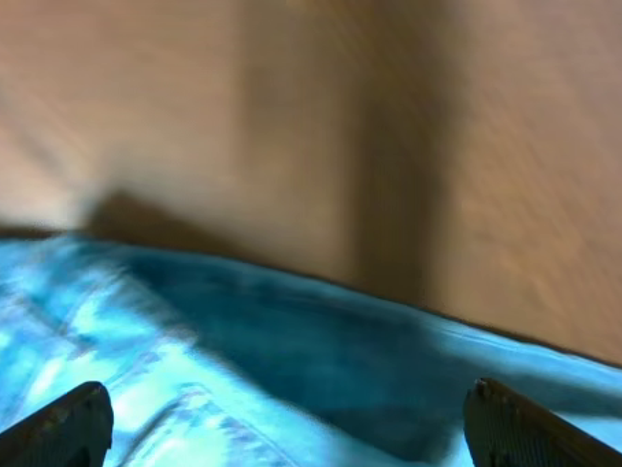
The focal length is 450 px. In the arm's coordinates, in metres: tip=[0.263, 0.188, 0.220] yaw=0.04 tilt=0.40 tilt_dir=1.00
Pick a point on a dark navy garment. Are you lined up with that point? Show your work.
Dark navy garment: pixel (288, 382)
Going straight down, the gripper lands at: (211, 250)
Gap right in the picture ≈ 0.057 m
Gap up in the picture ≈ -0.104 m
Picture right, in the arm's axes = (cos(yaw), sin(yaw)) = (cos(0.04), sin(0.04)) = (0.999, 0.040)
Picture up, in the arm's axes = (-sin(yaw), cos(yaw)) = (-0.040, 0.999)
Move = gap right × picture right + gap up × picture up = 0.057 × (0.999, 0.040) + (-0.104) × (-0.040, 0.999) = (0.061, -0.102) m
New position = tip + move = (0.263, 0.188) + (0.061, -0.102) = (0.324, 0.086) m
Distance to move = √(0.061² + (-0.102)²) = 0.119 m
Lined up (within 0.02 m)? 0.119 ≥ 0.02, so no
